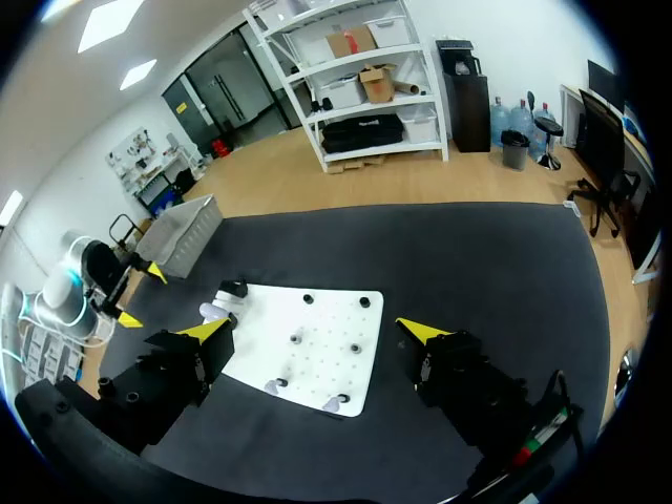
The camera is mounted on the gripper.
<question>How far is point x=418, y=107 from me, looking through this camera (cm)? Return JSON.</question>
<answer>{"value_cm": 150.5}</answer>
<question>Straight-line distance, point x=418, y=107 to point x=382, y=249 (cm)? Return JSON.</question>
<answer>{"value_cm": 182.5}</answer>
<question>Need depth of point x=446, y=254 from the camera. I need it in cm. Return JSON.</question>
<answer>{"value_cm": 27.5}</answer>
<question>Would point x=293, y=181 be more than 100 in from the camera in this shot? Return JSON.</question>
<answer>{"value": false}</answer>
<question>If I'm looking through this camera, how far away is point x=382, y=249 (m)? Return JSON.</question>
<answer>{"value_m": 0.325}</answer>
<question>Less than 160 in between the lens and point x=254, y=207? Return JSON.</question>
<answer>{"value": true}</answer>
